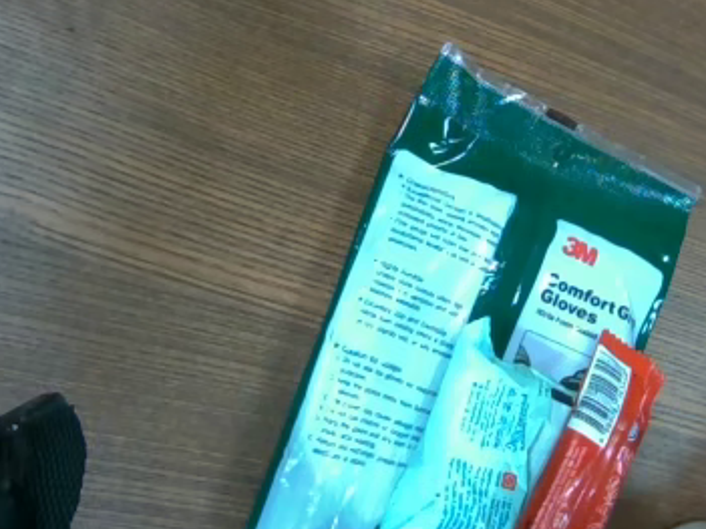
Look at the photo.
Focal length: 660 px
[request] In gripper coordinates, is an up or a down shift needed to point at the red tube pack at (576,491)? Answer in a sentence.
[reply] In the end effector's frame, pointing straight at the red tube pack at (576,491) requires the gripper to move down.
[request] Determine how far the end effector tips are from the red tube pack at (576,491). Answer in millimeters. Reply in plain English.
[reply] Straight-line range from the fingertips to the red tube pack at (576,491): 145 mm.
